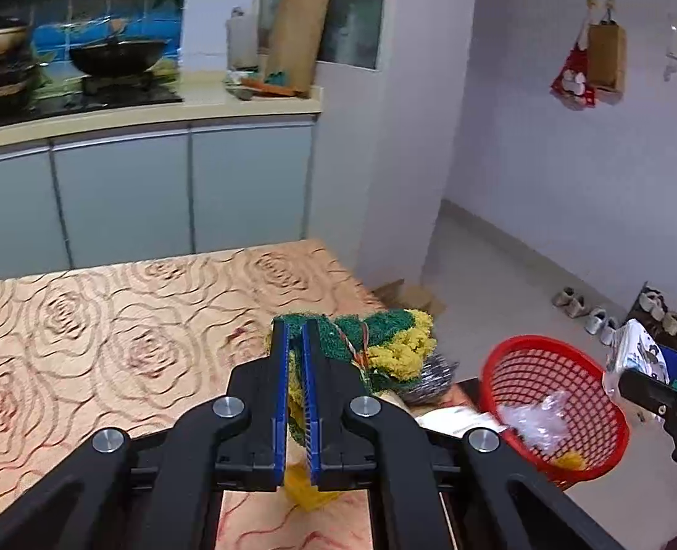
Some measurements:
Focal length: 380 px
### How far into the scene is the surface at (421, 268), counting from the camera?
1.307 m.

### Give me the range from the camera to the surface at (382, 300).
1.217 m.

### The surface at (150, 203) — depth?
0.901 m.

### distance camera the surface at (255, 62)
1.248 m.

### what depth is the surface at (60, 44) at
0.878 m.

